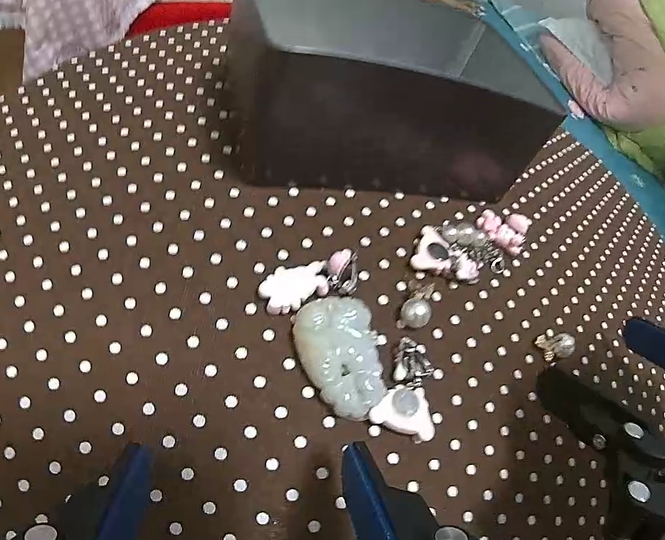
Prompt: How much distance separates the camera from the surface at 603,195?
Response: Around 30.3 cm.

Prompt: The surface at 468,294 — depth?
Response: About 19.2 cm.

Prompt: depth of the surface at 63,202
Response: Approximately 15.6 cm.

Prompt: What is the distance between the surface at 51,265 and the surface at 63,202, measured point to point?
Response: Close to 3.2 cm.

Prompt: For this image, determine the depth of the surface at 435,491.
Response: Approximately 13.8 cm.

